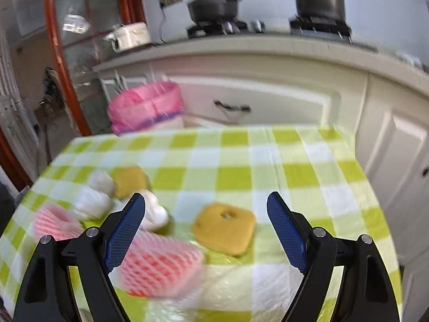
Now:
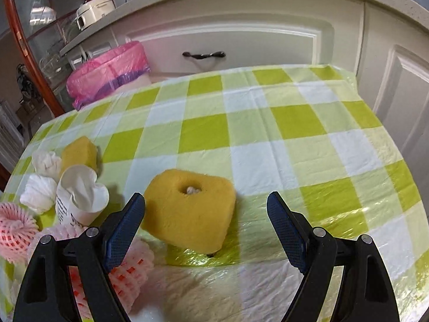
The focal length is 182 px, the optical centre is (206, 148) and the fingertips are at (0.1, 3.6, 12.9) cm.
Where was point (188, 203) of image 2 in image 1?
[225, 224]
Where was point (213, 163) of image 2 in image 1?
[241, 201]
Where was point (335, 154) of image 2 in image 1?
[323, 201]
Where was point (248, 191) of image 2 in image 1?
[264, 220]
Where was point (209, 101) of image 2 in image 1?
[238, 152]
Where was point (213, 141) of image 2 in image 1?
[240, 185]
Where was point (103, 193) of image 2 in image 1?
[163, 213]
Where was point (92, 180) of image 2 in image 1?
[154, 202]
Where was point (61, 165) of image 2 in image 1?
[114, 185]
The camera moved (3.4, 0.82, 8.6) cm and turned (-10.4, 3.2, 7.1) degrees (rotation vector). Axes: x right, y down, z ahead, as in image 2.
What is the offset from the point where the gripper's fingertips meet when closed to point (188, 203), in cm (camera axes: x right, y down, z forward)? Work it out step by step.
Match in image 1: (225, 224)
Lens distortion: too large to triangulate
Depth ≈ 11.6 cm
Right of the camera = (x - centre x) · depth / focal length = (188 - 206) · 11.6 / 182 = -1.1 cm
Down from the camera = (y - centre y) · depth / focal length = (203 - 148) · 11.6 / 182 = 3.5 cm
Offset = (right, down, depth) - fingertips = (-1.1, 3.5, 11.6) - (0.1, 3.6, 12.9) = (-1.2, -0.1, -1.3) cm
Would the fingertips close on that exact spot? yes
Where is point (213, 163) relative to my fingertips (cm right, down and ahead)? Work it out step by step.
Match in image 1: (241, 201)
Lens distortion: too large to triangulate
Depth ≈ 17.5 cm
Right of the camera = (x - centre x) · depth / focal length = (213 - 206) · 17.5 / 182 = 0.7 cm
Down from the camera = (y - centre y) · depth / focal length = (163 - 148) · 17.5 / 182 = 1.4 cm
Offset = (right, down, depth) - fingertips = (0.7, 1.4, 17.5) - (0.1, 3.6, 12.9) = (0.6, -2.2, 4.6) cm
Would the fingertips close on that exact spot? no
